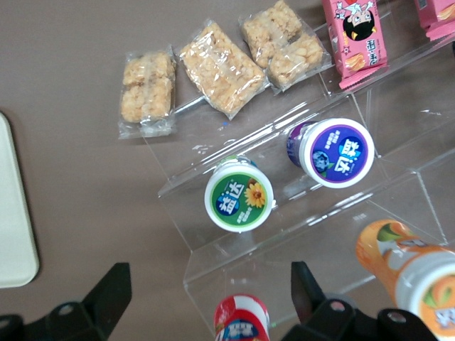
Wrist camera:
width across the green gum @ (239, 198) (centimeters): 5.6
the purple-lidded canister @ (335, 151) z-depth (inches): 8.2
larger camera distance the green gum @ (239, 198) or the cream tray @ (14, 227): cream tray
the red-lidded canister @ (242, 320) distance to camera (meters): 0.219
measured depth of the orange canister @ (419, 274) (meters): 0.165
